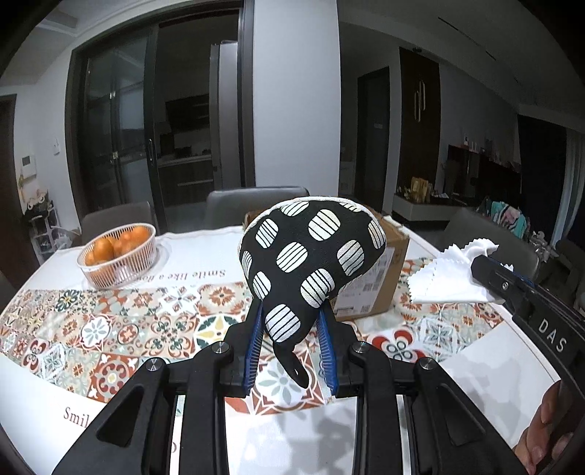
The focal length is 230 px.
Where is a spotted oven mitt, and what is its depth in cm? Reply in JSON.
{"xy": [311, 263], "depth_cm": 11.1}
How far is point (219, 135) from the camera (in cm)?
142.0
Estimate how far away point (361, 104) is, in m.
2.87
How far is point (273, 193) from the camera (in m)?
0.74
